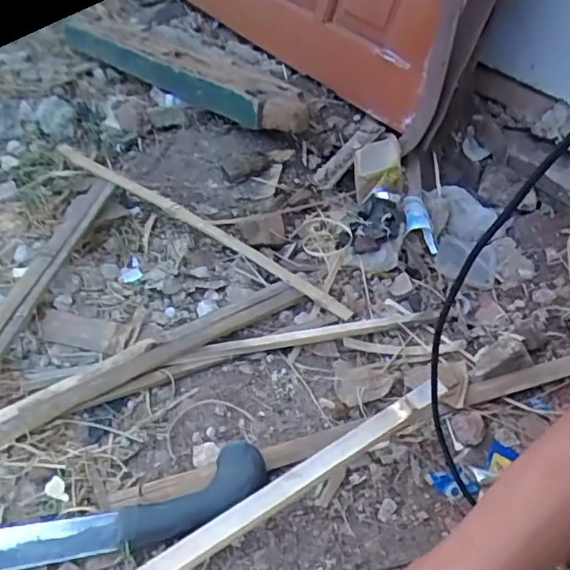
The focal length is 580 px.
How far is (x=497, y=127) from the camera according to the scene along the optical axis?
1143mm

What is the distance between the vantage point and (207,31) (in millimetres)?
1238

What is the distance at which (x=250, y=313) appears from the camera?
28.65 inches

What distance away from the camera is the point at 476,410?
618mm

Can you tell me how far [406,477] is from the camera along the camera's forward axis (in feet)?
1.924

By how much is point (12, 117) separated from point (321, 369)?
0.664m

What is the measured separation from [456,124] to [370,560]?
88.9cm

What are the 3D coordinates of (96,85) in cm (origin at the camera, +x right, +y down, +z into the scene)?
(-35.6, -37.7, 110.1)

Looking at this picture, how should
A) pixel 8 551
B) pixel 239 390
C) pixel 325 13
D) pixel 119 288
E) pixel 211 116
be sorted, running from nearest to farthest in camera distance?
pixel 8 551 → pixel 239 390 → pixel 119 288 → pixel 211 116 → pixel 325 13

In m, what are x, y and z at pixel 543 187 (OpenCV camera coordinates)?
(0.458, -0.173, 1.032)

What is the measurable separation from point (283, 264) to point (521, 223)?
0.399 m

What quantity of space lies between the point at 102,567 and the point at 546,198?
87.8 cm

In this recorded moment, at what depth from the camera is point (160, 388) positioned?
2.128 ft

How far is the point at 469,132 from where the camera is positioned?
1.155 meters

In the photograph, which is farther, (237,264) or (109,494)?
(237,264)

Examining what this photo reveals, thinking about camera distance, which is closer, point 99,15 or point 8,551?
point 8,551

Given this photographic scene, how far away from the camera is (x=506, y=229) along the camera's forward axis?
917 millimetres

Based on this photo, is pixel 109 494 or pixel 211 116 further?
pixel 211 116

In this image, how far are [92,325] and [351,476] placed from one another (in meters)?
0.353

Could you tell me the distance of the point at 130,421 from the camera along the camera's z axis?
2.017 ft

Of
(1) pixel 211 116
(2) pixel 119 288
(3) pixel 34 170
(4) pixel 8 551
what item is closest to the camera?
(4) pixel 8 551

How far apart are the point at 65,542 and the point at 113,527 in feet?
0.136

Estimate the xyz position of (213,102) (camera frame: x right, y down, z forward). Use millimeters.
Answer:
(-125, -317, 1018)
